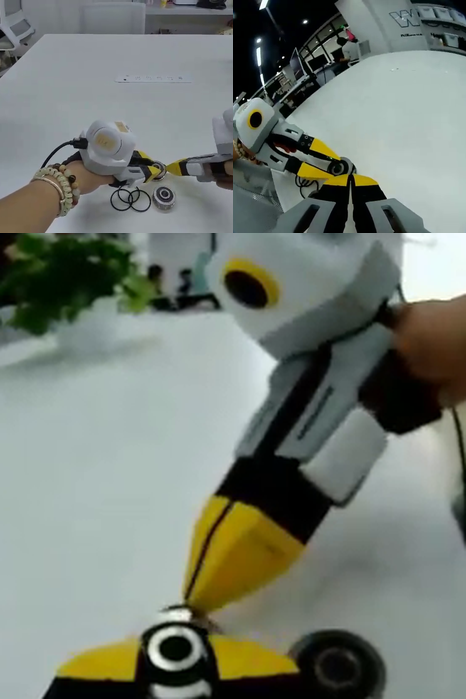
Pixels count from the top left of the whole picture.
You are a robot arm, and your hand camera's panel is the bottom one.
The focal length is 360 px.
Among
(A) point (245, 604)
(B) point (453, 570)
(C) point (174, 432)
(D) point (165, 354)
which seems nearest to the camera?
(A) point (245, 604)

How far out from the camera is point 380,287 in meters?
0.13

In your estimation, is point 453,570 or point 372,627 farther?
point 453,570

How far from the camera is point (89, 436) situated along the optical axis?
33.0cm

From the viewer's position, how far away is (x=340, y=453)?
118mm

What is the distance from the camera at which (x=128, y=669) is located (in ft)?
0.27

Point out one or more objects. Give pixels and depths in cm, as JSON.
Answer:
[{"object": "wheel", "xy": [176, 649], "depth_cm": 12.0}]

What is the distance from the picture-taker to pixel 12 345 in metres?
1.04

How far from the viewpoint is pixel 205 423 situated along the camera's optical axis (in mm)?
364

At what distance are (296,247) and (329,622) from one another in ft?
0.53

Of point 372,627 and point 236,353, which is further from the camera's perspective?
point 236,353

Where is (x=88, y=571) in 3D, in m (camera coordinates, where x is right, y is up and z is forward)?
(-0.076, -0.057, 0.174)

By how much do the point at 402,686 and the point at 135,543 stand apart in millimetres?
161

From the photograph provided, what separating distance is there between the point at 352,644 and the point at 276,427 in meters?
0.10

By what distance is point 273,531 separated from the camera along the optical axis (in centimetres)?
12.3

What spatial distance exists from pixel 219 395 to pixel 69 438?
0.20 m

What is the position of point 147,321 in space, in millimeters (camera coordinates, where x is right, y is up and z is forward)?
(-336, 604, 1367)

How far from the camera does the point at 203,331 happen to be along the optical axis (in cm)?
103.5
